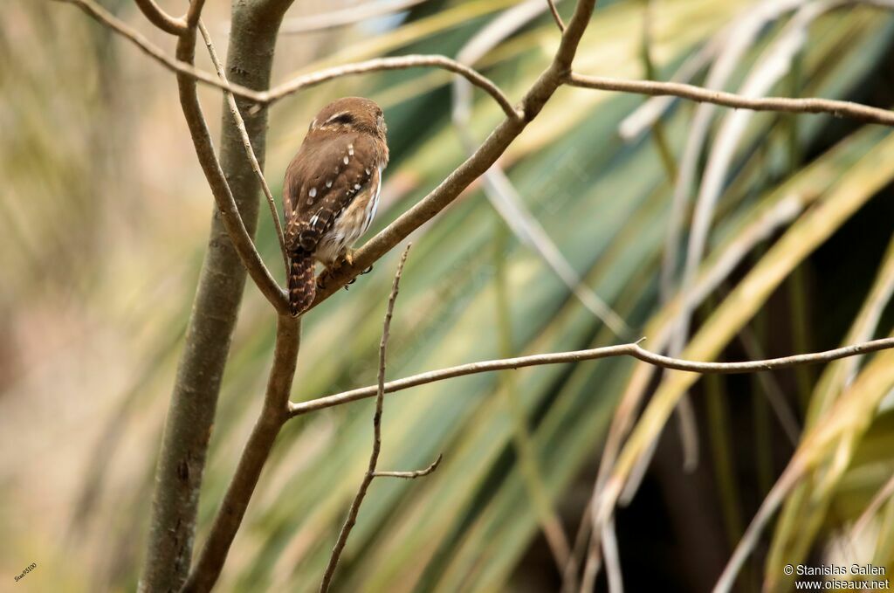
what depth is the thin twig at [247, 144] at
Reply in plain English. Answer: The thin twig at [247, 144] has a depth from the camera of 3.1 feet.
How far does the camera sit from pixel [574, 337]? Reply in plain English. Answer: The distance between the lens and pixel [574, 337] is 4.5 feet.
3 feet — is pixel [495, 417] closer than that to the camera? True or false? Answer: false
If I'm looking through this camera, how far away is pixel [412, 290]? Reply in plain English. Answer: Pixel [412, 290] has a depth from the camera of 4.6 feet.
please estimate depth for pixel [317, 495]
Reply in plain English. Answer: Seen from the camera, pixel [317, 495] lies at a depth of 4.3 feet.
